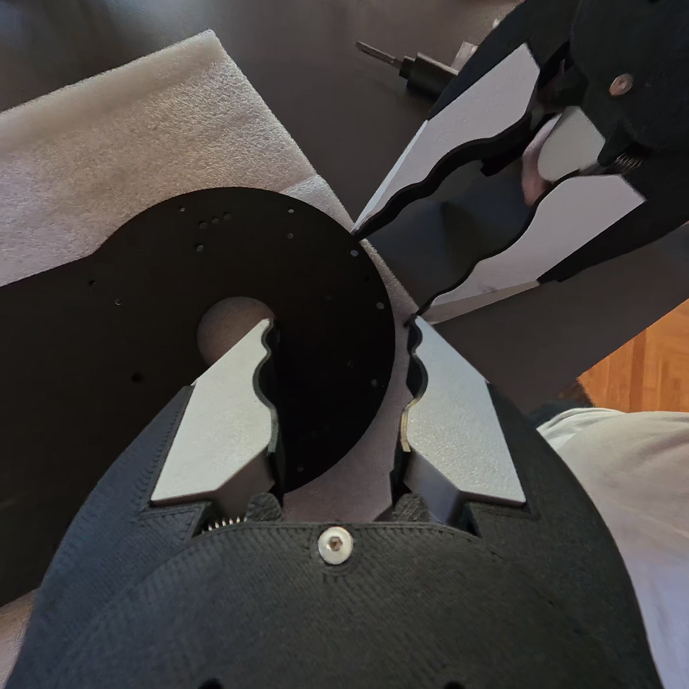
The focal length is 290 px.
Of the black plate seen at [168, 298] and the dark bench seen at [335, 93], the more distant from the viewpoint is the dark bench.
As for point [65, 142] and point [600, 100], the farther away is point [65, 142].
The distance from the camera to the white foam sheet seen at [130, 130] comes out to 6.2 in.
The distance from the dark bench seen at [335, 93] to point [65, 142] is 6.0 in.
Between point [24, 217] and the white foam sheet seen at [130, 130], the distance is 2.7 in.
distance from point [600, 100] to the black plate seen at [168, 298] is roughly 7.7 in
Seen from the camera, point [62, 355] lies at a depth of 5.2 in.
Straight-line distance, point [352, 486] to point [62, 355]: 5.9 in.
